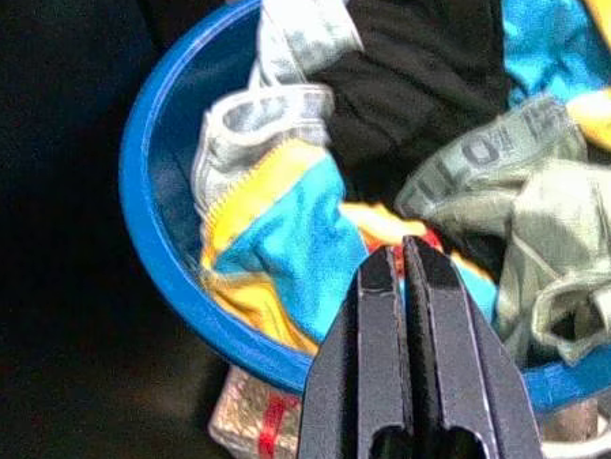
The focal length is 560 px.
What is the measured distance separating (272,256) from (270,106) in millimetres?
84

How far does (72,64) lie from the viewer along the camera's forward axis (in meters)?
0.283

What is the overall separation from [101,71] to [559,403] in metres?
0.275

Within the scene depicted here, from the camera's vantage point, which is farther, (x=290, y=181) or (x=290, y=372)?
(x=290, y=181)

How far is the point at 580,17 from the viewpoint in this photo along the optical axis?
31.3 centimetres

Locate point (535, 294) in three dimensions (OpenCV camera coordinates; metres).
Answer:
(0.109, 0.031, 0.261)

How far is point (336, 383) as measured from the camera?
7.6cm

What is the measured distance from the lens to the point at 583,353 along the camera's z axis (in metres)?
0.199

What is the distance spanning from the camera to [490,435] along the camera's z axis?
68 mm

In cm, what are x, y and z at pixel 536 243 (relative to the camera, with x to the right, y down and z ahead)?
(11.0, 0.7, 26.0)

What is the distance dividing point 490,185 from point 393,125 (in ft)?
0.208

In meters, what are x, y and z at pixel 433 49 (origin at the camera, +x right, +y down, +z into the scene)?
(0.078, -0.109, 0.329)

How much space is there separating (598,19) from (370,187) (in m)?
0.164

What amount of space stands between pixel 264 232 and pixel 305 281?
3.1cm

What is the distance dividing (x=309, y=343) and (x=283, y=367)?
2.27 inches

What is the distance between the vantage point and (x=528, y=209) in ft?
0.871

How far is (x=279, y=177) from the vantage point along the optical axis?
0.268 m

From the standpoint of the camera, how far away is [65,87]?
0.925 feet

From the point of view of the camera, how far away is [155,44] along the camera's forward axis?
34.8 centimetres

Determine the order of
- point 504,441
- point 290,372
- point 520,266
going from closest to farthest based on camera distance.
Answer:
point 504,441, point 290,372, point 520,266

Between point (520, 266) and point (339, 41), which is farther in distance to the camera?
point (339, 41)

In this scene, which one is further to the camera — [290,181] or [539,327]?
[290,181]

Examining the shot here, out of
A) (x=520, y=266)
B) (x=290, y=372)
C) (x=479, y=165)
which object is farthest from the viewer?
(x=479, y=165)
